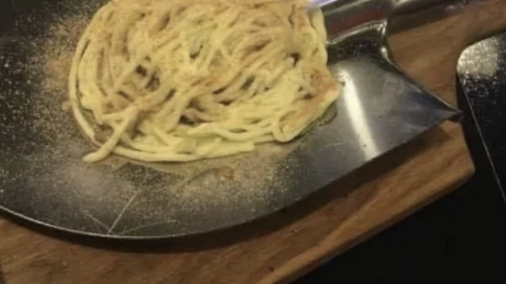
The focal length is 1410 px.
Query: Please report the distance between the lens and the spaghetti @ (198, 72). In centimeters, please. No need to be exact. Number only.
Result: 85
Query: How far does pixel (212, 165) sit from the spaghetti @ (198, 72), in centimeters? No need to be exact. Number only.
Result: 7
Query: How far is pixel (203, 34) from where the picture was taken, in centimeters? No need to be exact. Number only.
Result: 87
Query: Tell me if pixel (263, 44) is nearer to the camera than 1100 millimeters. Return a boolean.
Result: True
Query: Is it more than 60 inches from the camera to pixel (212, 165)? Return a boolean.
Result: False
